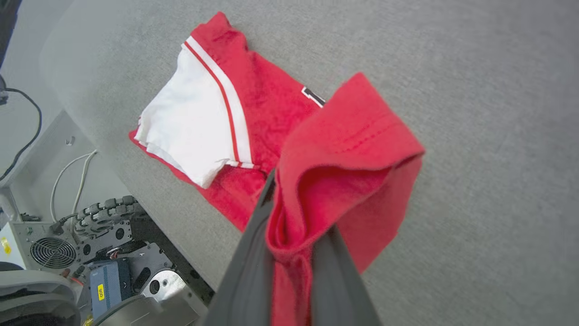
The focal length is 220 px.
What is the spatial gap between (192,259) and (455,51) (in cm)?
33.6

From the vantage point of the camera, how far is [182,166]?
0.231 m

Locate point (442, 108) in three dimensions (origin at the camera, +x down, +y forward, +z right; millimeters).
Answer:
(-47, 193, 137)

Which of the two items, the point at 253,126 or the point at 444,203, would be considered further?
the point at 253,126

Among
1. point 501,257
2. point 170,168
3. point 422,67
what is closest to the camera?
point 501,257

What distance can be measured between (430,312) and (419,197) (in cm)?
8.8

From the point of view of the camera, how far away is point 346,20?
0.794 ft

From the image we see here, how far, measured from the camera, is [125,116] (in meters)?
0.303

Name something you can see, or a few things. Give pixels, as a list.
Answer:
- red cloth [349, 153]

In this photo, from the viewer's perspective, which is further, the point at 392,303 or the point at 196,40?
the point at 196,40

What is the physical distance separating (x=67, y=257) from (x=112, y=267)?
272 mm

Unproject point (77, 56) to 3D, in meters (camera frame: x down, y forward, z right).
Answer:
(-0.180, 0.368, -0.363)

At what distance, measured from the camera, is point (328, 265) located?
62 millimetres

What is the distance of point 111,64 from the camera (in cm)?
33.2

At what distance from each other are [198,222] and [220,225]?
0.028m

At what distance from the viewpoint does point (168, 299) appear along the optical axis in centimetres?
44.1

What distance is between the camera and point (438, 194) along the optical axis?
179mm

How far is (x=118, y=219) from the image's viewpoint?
51.3 cm
